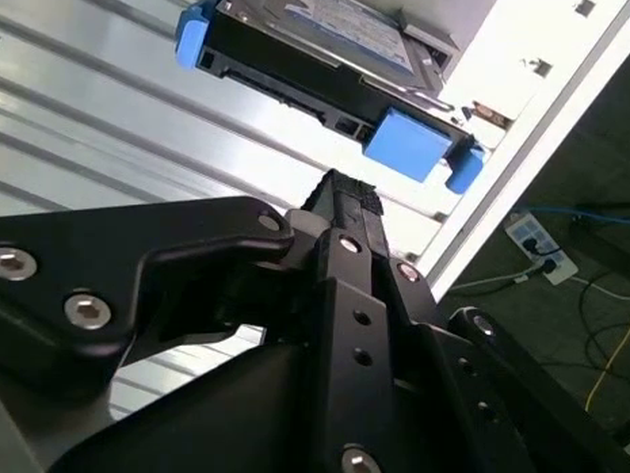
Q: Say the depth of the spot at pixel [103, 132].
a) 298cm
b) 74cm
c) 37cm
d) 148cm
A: c) 37cm
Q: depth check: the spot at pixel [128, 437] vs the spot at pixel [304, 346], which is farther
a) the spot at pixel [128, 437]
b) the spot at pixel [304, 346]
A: b) the spot at pixel [304, 346]
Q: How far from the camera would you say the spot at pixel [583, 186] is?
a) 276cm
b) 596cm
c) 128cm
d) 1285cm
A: c) 128cm
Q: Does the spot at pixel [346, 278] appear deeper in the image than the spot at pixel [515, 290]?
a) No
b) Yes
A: a) No
